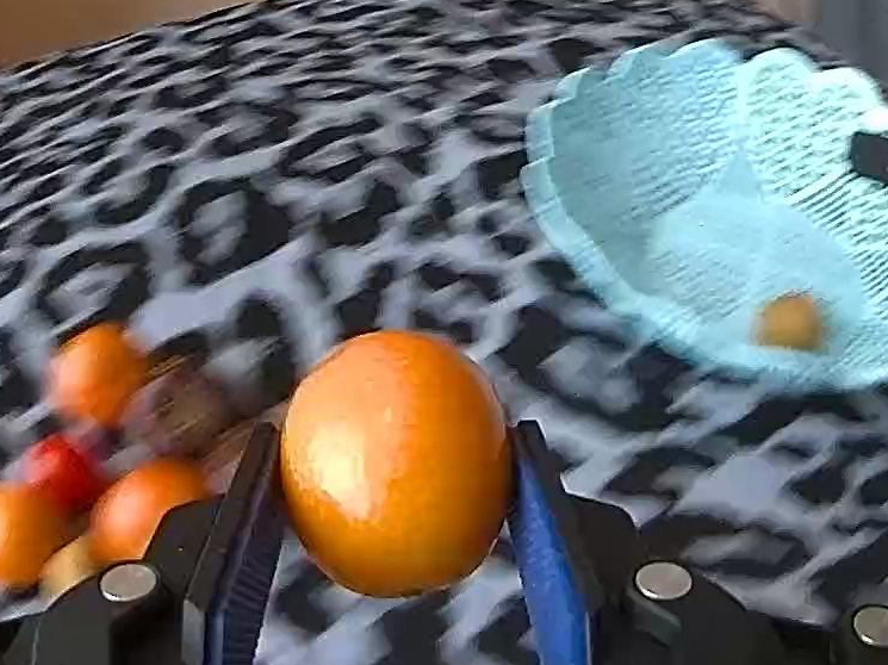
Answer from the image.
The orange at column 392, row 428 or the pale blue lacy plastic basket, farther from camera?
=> pale blue lacy plastic basket
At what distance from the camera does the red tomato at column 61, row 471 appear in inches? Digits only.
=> 9.1
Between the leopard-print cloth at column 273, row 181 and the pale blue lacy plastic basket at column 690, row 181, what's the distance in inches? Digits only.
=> 8.3
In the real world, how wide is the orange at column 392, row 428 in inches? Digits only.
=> 1.3
